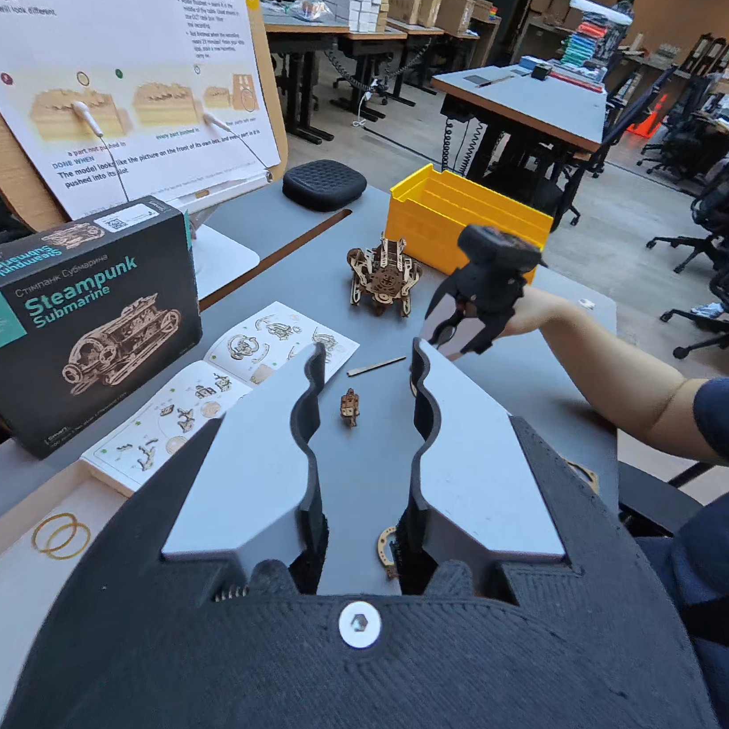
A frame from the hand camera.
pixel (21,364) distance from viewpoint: 26.0 cm
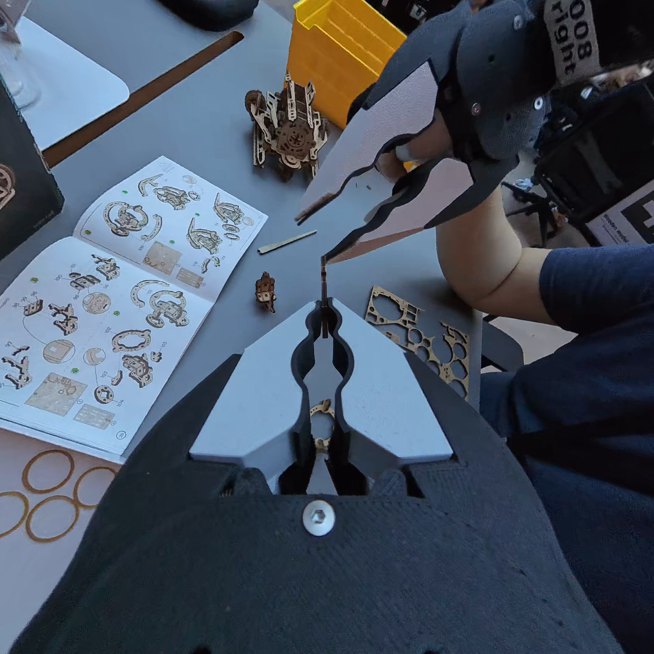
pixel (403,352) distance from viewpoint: 9.6 cm
